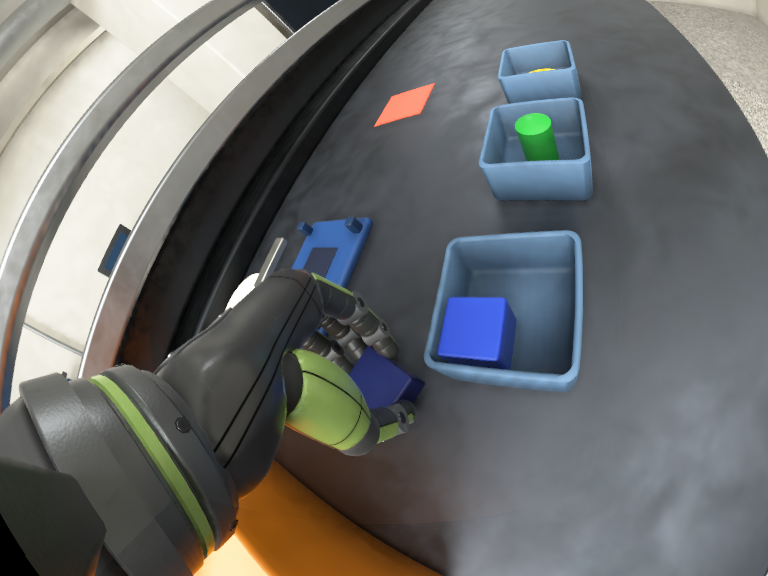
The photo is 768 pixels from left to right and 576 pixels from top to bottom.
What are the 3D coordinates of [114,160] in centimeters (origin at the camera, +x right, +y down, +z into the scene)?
(-279.8, -132.4, 202.7)

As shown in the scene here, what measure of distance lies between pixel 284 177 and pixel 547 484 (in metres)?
0.48

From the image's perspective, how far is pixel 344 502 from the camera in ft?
0.58

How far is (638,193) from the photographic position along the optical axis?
0.15 meters

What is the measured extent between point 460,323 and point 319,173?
0.35m

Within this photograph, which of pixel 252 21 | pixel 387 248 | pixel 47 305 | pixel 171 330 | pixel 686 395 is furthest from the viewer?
pixel 47 305

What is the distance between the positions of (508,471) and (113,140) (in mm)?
3797

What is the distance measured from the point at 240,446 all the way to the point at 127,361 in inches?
17.03

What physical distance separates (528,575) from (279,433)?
0.522 ft

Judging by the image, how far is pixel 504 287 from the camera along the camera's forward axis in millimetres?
184

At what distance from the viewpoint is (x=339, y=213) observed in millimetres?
335

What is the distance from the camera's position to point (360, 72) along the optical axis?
519mm

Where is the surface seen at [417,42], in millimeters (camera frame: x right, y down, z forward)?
(74, -543, 508)

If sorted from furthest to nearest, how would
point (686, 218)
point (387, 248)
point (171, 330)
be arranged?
point (171, 330), point (387, 248), point (686, 218)

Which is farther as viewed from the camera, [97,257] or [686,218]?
[97,257]

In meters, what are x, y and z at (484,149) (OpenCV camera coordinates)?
(0.074, -0.101, 0.196)

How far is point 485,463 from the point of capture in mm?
145

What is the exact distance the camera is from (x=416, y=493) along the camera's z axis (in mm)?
157

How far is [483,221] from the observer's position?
219 mm

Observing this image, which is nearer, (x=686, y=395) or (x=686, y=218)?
(x=686, y=395)

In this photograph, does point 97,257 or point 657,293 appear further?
point 97,257

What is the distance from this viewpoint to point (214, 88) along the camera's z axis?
1.74 metres

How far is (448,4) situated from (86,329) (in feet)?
12.30
